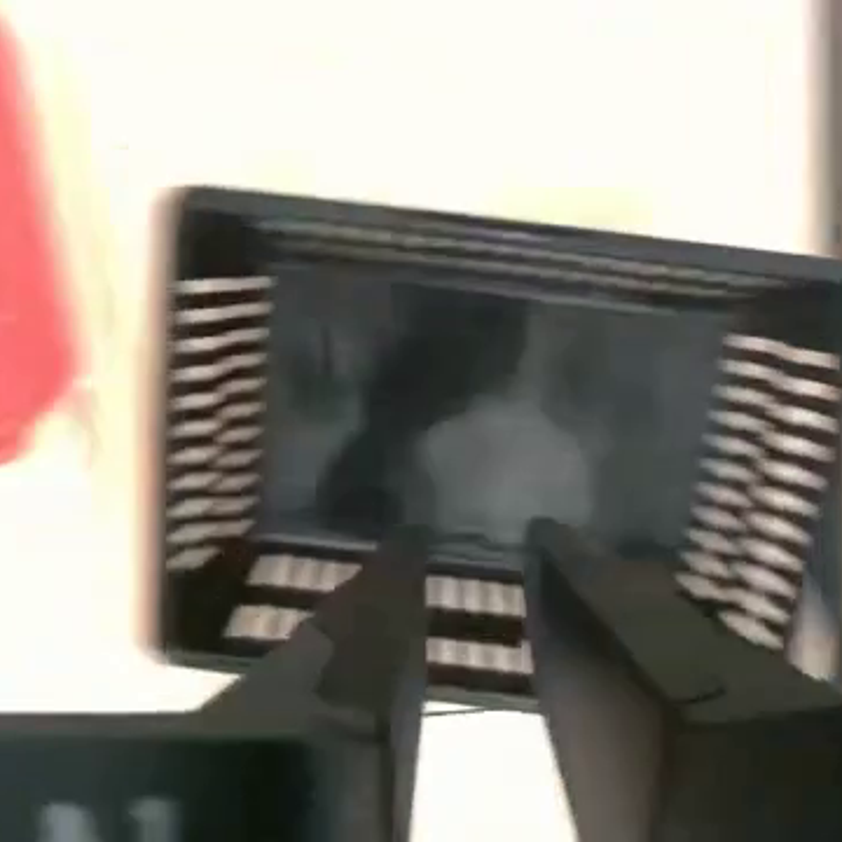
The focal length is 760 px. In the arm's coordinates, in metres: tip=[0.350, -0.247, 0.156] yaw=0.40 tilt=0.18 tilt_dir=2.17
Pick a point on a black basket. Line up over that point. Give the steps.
Black basket: pixel (497, 422)
Spot straight below the gripper: (450, 401)
Offset right in the picture: about 0.016 m
Offset up in the picture: about -0.007 m
Picture right, in the arm's axes = (cos(yaw), sin(yaw)) = (cos(0.40), sin(0.40)) = (0.921, 0.389)
Picture up, in the arm's axes = (-sin(yaw), cos(yaw)) = (-0.389, 0.921)
Move = offset right * picture right + offset up * picture up = 0.016 * (0.921, 0.389) + (-0.007) * (-0.389, 0.921) = (0.017, 0.000) m
Goal = tip + move = (0.350, -0.247) + (0.017, 0.000) = (0.367, -0.247) m
Length of the move = sqrt(0.017^2 + 0.000^2) = 0.017 m
Lined up already (within 0.02 m)? 0.017 < 0.02, so yes
